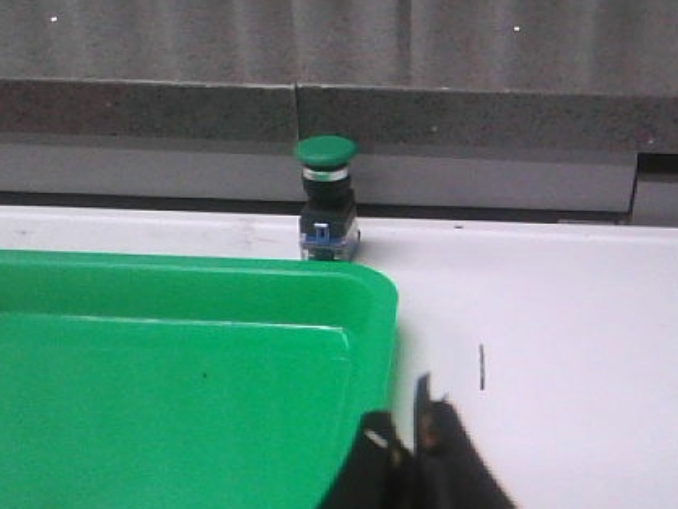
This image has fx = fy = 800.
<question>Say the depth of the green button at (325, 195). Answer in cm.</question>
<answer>48.0 centimeters</answer>
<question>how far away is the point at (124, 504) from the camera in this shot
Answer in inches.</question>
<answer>13.1 inches</answer>
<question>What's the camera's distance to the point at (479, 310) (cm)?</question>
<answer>45.5 centimeters</answer>
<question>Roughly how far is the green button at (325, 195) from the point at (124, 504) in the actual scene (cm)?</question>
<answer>21.6 centimeters</answer>
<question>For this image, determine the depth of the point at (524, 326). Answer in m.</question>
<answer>0.439 meters</answer>
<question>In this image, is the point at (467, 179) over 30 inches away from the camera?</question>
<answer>No</answer>
